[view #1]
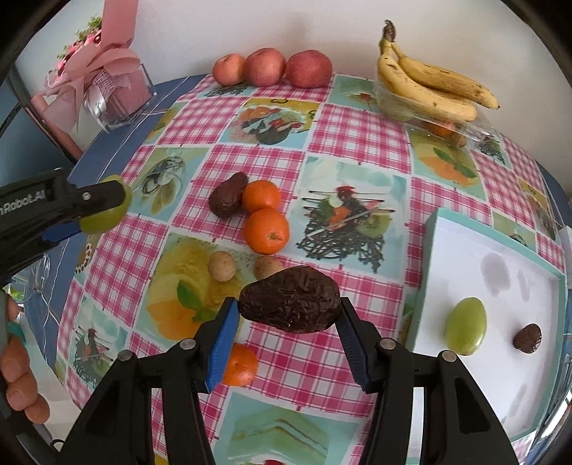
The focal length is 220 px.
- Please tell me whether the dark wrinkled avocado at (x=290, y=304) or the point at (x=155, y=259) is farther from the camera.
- The point at (x=155, y=259)
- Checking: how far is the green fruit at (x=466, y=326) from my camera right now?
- ~12.0 cm
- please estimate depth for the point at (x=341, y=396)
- ~14.4 cm
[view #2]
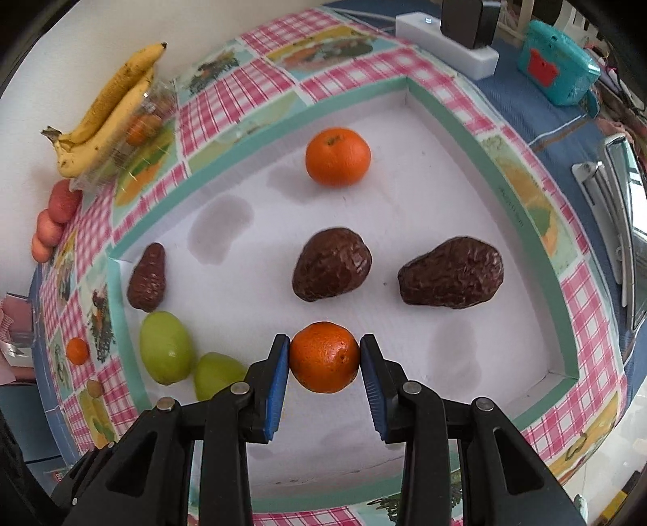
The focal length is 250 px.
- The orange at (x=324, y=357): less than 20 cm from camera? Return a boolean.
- True
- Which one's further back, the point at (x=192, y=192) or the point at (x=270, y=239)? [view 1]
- The point at (x=192, y=192)
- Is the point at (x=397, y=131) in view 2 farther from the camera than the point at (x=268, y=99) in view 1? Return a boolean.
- False
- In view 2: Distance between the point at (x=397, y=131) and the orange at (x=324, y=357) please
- ~15.3 cm
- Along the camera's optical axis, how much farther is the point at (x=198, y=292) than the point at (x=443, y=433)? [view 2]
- ~10.9 cm
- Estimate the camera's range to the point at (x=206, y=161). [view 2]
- ~17.5 cm
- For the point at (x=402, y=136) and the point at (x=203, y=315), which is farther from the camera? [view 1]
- The point at (x=402, y=136)
